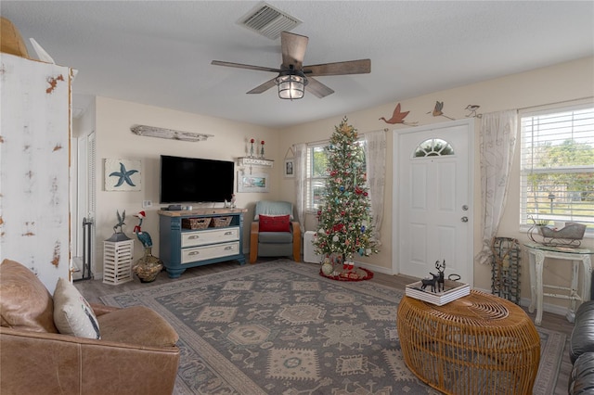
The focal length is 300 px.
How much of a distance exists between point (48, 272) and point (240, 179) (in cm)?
382

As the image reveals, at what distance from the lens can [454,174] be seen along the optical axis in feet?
12.8

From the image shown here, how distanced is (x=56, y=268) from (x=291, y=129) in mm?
4661

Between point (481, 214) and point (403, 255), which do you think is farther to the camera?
point (403, 255)

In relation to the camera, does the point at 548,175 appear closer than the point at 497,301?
No

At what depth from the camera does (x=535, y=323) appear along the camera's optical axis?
2842 millimetres

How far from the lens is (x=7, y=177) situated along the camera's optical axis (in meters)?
1.95

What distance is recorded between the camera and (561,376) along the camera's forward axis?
6.72 ft

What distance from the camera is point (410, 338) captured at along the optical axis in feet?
6.68

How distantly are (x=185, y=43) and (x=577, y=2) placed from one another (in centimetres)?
295

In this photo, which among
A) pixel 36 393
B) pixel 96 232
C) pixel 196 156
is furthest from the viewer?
pixel 196 156

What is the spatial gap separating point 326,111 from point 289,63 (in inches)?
100

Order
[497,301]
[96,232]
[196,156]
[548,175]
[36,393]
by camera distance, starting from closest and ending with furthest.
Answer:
[36,393] < [497,301] < [548,175] < [96,232] < [196,156]

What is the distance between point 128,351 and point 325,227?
3332 millimetres

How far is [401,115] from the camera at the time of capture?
14.3 ft

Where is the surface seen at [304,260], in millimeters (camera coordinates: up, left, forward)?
(-1068, -134, 5195)

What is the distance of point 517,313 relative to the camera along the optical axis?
1.90 metres

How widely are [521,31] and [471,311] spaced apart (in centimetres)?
224

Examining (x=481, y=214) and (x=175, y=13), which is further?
(x=481, y=214)

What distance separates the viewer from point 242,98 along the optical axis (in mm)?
4242

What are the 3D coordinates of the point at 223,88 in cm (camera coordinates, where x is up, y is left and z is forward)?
(137, 93, 384)

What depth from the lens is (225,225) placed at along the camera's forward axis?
4.93m

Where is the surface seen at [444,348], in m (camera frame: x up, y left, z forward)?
(-0.91, -0.89, 1.83)
